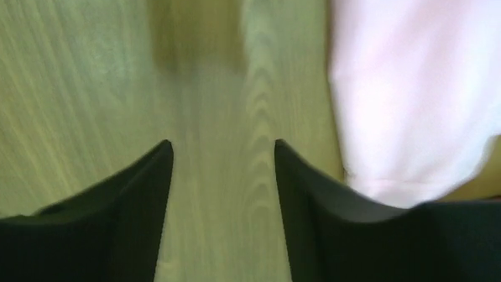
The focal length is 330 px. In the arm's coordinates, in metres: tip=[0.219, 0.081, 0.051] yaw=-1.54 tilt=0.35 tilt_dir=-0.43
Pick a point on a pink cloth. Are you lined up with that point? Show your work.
Pink cloth: at (415, 70)
Spot straight below the gripper: (211, 99)
Error right in the picture ~ 0.113 m
Error up in the picture ~ 0.014 m
Picture right, in the arm's axes = (cos(yaw), sin(yaw)) = (cos(-1.54), sin(-1.54)) = (0.031, -1.000)
Picture up, in the arm's axes = (-sin(yaw), cos(yaw)) = (1.000, 0.031)
Move = error right * picture right + error up * picture up = 0.113 * (0.031, -1.000) + 0.014 * (1.000, 0.031) = (0.018, -0.113) m
Goal = tip + move = (0.219, 0.081) + (0.018, -0.113) = (0.237, -0.032) m
Length of the move = sqrt(0.018**2 + (-0.113)**2) = 0.114 m
Lined up (within 0.02 m)? 0.114 >= 0.02, so no
